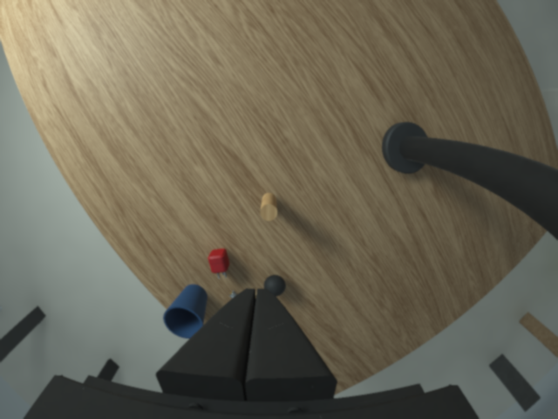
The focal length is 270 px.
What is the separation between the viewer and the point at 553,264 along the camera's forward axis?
1.429 meters

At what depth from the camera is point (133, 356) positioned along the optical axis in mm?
1482

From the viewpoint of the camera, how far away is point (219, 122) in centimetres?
41.5

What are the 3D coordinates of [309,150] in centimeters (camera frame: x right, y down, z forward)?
(5.0, -9.6, 43.1)

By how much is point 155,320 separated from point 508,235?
1.691m

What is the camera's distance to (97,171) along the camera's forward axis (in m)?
0.426

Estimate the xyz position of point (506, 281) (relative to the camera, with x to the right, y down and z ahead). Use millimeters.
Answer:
(1655, 524, 1424)

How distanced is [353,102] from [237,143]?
20.4 cm

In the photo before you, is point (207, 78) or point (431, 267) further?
point (431, 267)

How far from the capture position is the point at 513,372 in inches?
55.53

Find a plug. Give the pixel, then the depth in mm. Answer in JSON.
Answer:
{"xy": [219, 261], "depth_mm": 436}

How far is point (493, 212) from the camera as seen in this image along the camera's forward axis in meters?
0.469

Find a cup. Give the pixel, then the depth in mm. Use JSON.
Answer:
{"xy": [184, 318], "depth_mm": 453}

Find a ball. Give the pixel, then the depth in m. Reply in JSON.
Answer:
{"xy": [275, 285], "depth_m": 0.451}

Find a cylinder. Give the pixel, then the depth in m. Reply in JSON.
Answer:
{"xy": [268, 207], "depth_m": 0.369}

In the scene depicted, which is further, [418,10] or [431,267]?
[431,267]

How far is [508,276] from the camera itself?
1414 millimetres

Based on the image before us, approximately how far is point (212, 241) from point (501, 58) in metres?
0.726

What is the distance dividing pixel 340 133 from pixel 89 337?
2.066 meters

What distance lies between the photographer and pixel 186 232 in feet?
1.512

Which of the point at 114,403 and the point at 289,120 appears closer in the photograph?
the point at 114,403
